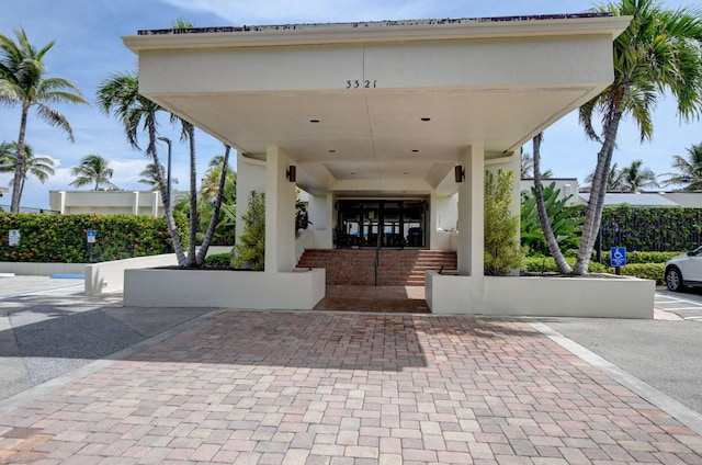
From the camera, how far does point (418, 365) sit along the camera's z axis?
16.3ft

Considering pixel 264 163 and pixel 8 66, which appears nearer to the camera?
pixel 264 163

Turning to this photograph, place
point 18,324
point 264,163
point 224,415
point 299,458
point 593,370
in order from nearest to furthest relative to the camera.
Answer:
point 299,458, point 224,415, point 593,370, point 18,324, point 264,163

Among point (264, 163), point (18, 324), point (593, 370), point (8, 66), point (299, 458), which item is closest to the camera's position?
point (299, 458)

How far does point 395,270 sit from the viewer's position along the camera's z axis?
14.2m

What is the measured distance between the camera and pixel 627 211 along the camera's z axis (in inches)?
642

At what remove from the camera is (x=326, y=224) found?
1792cm

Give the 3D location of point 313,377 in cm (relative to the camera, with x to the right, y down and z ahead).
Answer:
(-40, 154, 447)

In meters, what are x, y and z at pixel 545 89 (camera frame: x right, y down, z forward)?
(2.67, -1.97, 5.80)

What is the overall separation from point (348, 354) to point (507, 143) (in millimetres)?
5742

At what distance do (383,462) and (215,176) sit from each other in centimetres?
2583

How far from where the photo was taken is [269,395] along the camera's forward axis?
397 cm

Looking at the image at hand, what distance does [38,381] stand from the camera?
432 cm

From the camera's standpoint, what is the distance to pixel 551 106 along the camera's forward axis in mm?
6480

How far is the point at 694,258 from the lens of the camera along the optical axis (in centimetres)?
1162

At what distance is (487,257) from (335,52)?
513cm

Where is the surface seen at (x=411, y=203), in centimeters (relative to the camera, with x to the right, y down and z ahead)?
(283, -135, 1966)

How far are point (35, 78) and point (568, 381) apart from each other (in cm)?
2345

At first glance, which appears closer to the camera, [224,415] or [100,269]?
[224,415]

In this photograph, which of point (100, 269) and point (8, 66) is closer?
point (100, 269)

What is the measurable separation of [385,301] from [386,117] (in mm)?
4607

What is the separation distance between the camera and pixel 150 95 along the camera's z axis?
20.3 ft

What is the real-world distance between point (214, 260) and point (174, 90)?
9.86 meters
